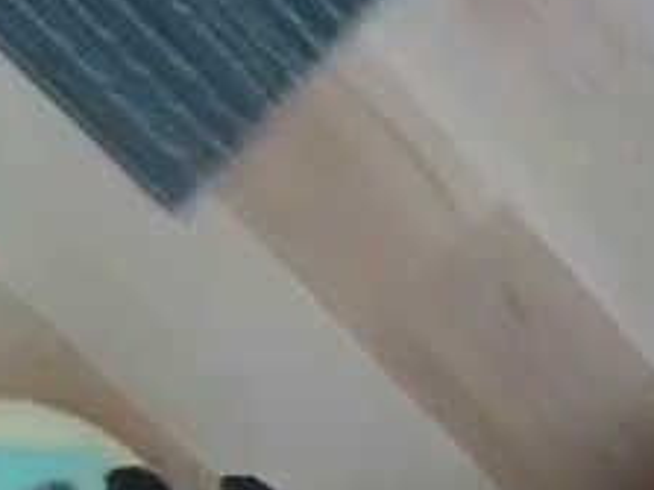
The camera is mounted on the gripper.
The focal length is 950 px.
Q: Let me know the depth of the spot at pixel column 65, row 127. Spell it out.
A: seven inches
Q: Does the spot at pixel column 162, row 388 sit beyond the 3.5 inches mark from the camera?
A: yes
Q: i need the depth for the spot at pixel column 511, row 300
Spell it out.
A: nine inches
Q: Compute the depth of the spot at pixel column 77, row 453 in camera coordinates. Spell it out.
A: seven inches
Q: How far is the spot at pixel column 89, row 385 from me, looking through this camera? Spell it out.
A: eight inches
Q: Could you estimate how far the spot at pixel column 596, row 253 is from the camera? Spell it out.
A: nine inches
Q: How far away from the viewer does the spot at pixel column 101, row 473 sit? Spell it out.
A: seven inches
